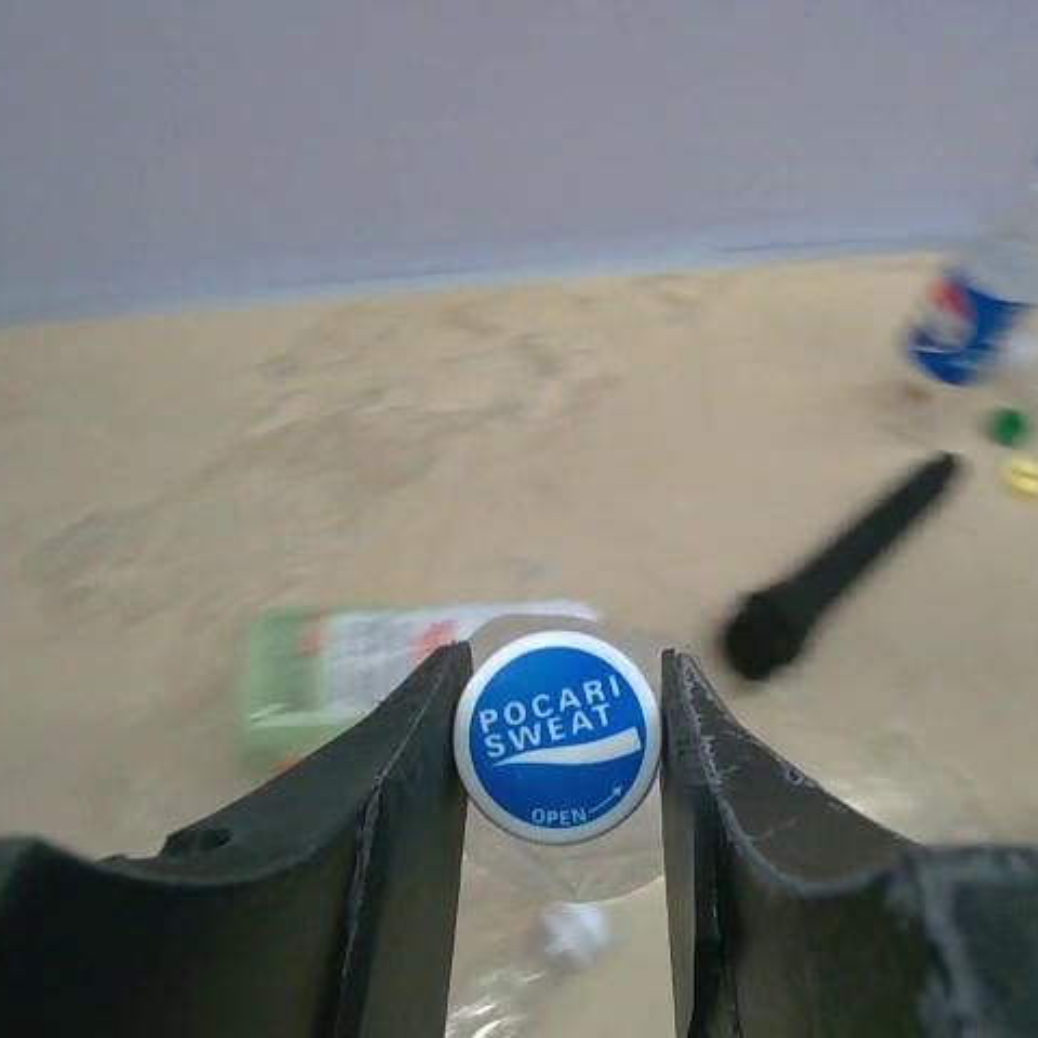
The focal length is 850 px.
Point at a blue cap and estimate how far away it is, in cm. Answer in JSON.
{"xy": [556, 725], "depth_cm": 11.4}
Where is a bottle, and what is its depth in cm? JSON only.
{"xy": [1008, 271], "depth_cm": 49.1}
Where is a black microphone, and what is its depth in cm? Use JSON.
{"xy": [766, 632], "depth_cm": 47.6}
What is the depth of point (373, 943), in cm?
7.9
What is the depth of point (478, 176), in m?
0.604
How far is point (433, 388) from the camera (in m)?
0.584
